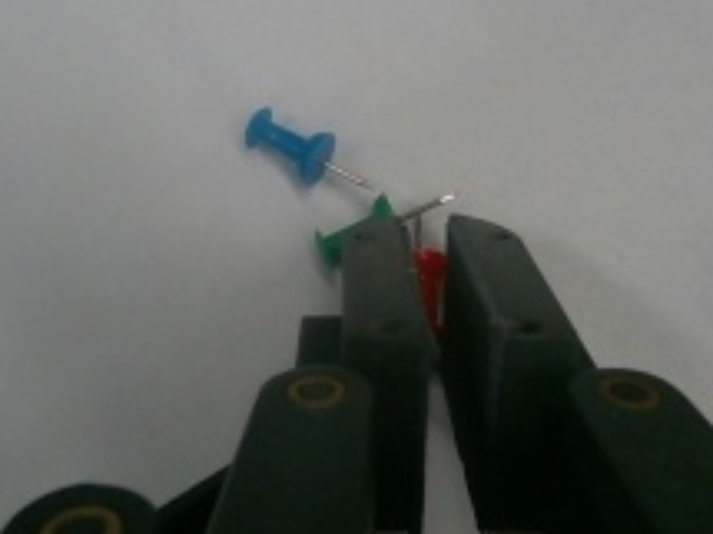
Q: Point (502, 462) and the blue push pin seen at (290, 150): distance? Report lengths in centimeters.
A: Roughly 6.1 cm
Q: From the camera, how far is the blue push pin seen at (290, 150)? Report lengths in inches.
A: Roughly 4.5 in
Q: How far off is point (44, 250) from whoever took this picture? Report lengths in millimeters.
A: Roughly 118 mm
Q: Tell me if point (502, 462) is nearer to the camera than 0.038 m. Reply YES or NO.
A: NO
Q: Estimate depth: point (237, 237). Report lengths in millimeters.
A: Roughly 117 mm
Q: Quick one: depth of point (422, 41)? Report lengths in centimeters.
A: Roughly 12.1 cm
